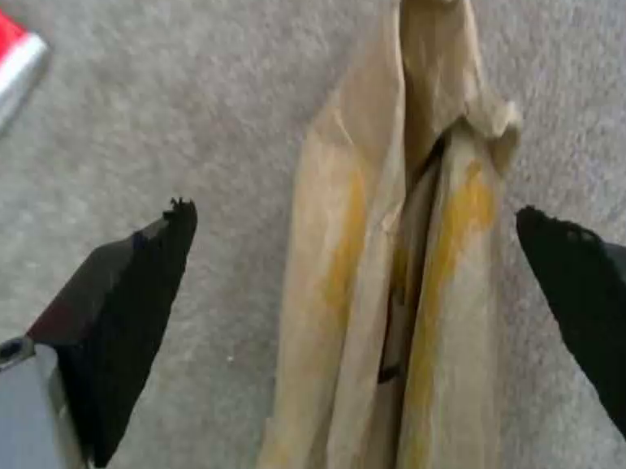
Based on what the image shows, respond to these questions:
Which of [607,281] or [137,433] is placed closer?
[607,281]

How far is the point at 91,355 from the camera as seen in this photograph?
72mm

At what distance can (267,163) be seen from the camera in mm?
173

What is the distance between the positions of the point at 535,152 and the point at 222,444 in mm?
164

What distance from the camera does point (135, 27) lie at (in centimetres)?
18.1

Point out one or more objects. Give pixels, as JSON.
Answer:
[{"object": "tan paper", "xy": [395, 266]}]

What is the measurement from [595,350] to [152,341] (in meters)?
0.104

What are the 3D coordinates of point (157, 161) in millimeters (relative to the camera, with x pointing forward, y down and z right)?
(174, -24, -68)

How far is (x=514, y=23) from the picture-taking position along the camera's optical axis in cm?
17.8

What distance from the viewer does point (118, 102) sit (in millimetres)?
178

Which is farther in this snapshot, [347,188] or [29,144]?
[29,144]

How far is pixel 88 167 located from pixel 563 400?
0.708 ft

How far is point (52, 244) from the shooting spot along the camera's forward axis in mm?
172

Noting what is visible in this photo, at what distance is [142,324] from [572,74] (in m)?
0.191

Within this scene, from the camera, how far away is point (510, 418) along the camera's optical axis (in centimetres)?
16.1

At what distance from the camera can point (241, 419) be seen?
16.3 centimetres

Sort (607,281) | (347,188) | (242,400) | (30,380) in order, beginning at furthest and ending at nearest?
(242,400) > (347,188) > (607,281) > (30,380)

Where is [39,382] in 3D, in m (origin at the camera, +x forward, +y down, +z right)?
(0.064, 0.017, -0.043)
